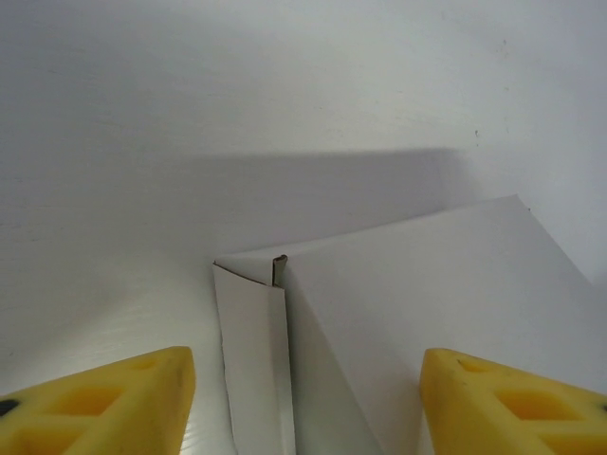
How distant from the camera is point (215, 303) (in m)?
0.13

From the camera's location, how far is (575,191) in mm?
358

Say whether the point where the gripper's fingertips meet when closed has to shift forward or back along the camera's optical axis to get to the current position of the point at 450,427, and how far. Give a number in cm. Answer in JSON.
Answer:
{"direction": "back", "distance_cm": 1.8}

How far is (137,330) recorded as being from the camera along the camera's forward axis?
0.11 meters

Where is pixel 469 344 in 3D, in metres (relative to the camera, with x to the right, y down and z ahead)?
(0.050, 0.035, 0.111)

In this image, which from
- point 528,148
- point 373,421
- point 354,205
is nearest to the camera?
point 373,421

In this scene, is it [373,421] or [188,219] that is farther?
[188,219]

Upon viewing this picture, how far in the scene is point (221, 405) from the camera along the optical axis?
133 millimetres

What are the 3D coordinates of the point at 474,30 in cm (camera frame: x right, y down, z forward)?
(10.9, -12.3, 23.0)

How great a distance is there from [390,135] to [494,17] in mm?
140

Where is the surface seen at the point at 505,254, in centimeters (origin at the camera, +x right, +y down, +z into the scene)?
(8.2, 1.1, 14.8)

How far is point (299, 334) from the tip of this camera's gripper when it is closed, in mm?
8

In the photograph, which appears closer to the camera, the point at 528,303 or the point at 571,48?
the point at 528,303

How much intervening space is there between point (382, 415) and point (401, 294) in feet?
0.11

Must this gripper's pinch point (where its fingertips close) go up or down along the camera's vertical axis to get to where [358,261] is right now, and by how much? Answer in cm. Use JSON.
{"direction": "up", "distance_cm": 2.5}

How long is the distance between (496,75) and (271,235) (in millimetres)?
209

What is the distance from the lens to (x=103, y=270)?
0.11 metres

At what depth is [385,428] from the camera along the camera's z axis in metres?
0.08

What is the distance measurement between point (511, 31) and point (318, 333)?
0.915 ft

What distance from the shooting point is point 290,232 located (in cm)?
14.9

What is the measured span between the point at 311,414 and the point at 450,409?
38 millimetres

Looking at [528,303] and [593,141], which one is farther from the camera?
[593,141]

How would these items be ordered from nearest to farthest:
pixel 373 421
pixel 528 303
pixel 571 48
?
1. pixel 373 421
2. pixel 528 303
3. pixel 571 48

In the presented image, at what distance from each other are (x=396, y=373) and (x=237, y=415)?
0.06 metres

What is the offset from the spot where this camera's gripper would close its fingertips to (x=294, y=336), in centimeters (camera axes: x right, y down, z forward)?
(-0.3, -0.6, 0.5)

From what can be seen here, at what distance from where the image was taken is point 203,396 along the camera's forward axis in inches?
5.06

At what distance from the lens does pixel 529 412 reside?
0.07 m
